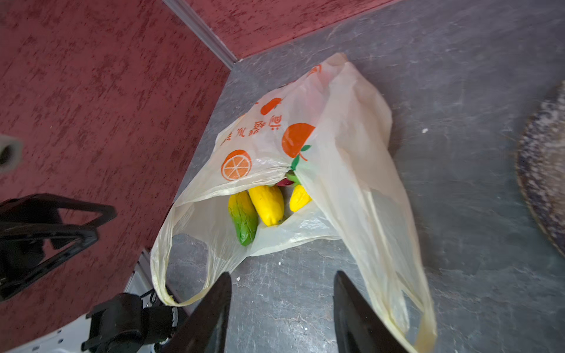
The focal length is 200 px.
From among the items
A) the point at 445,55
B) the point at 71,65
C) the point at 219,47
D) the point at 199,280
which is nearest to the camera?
the point at 445,55

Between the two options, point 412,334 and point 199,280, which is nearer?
point 412,334

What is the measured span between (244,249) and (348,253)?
7.65 inches

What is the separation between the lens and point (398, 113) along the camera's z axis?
32.0 cm

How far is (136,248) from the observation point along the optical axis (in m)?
0.655

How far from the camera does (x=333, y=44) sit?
1.548ft

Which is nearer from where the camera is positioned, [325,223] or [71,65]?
[325,223]

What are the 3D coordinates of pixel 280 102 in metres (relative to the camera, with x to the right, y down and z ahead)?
(0.003, -0.113, 0.340)

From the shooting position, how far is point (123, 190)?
61.0cm

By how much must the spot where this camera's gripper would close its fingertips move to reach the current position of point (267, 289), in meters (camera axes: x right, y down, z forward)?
(-0.021, 0.140, 0.250)

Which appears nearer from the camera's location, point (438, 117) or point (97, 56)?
point (438, 117)

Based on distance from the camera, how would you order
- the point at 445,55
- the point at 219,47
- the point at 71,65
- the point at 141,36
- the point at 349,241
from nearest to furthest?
the point at 349,241 < the point at 445,55 < the point at 71,65 < the point at 141,36 < the point at 219,47

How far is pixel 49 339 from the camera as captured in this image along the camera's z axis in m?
0.323

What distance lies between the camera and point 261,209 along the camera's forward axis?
352mm

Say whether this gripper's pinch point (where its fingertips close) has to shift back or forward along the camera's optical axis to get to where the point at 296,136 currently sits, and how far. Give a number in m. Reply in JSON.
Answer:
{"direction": "forward", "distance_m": 0.200}

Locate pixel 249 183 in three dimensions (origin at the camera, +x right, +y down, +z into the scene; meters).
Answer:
(-0.044, 0.014, 0.297)

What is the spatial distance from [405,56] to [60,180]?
83.0 centimetres

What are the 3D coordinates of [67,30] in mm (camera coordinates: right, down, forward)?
(-521, -327, 488)

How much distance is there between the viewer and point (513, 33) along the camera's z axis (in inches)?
10.48

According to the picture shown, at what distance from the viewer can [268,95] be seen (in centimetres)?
40.7

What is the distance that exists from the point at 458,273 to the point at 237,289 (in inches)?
13.38

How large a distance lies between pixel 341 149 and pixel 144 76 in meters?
0.681

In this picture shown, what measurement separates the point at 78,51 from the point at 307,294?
751 mm

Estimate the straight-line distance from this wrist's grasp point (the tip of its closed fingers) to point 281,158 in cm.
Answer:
20.4

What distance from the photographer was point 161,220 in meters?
0.703

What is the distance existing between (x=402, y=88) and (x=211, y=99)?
0.668m

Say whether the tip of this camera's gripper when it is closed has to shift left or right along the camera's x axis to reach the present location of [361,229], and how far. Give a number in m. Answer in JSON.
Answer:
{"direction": "right", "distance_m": 0.072}
